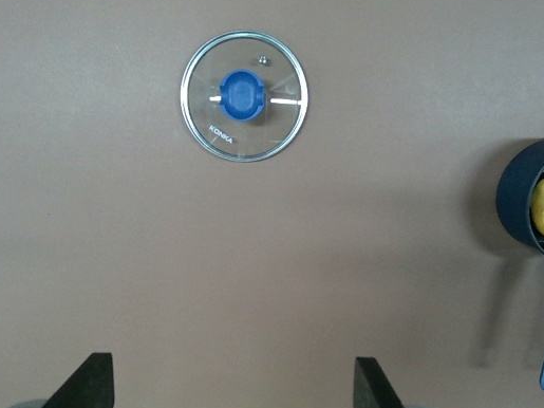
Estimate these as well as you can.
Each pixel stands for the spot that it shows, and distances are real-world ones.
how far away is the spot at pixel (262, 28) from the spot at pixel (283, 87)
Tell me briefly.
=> Looks like 8.1 cm.
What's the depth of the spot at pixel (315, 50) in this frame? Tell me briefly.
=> The spot at pixel (315, 50) sits about 56.3 cm away.
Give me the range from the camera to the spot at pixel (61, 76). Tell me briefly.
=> Approximately 56.2 cm.
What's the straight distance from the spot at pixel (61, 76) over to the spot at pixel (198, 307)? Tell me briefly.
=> I'd say 38.2 cm.
